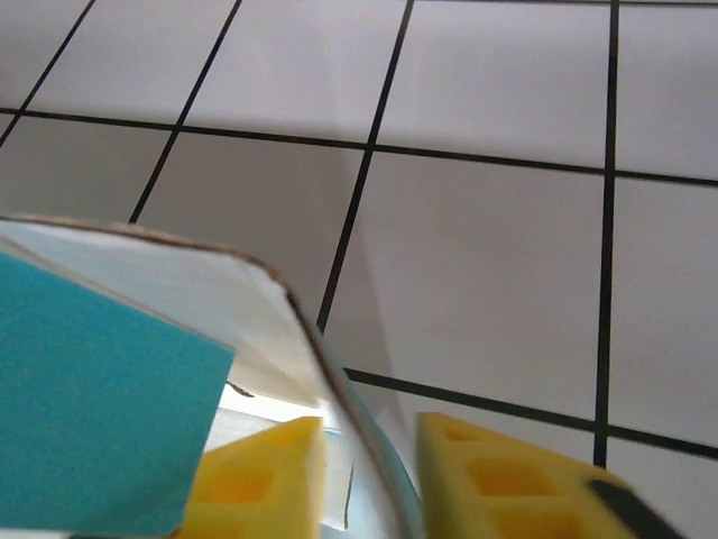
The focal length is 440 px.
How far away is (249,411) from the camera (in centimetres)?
16.0

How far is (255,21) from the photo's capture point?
0.24 meters

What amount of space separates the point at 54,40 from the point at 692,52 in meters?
0.34

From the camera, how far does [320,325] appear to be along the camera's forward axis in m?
0.17

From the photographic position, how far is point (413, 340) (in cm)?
16.2

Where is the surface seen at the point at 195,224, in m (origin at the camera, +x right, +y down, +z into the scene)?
(-0.072, -0.022, 0.196)

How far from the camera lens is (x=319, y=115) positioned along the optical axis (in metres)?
0.21

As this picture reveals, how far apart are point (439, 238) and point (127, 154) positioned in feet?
0.53

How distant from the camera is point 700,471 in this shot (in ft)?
0.44

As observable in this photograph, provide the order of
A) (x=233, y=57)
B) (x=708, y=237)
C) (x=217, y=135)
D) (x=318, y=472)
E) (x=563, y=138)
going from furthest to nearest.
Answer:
(x=233, y=57), (x=217, y=135), (x=563, y=138), (x=708, y=237), (x=318, y=472)

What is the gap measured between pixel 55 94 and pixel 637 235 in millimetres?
298

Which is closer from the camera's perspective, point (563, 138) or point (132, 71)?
point (563, 138)

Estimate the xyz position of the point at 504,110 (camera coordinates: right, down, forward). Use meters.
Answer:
(0.065, -0.073, 0.197)

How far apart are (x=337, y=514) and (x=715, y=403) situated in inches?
4.97

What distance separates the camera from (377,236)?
0.595 feet

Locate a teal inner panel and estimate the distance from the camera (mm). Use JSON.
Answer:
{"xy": [90, 416], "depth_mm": 48}

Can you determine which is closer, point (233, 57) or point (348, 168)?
point (348, 168)

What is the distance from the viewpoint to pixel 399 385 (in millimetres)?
156
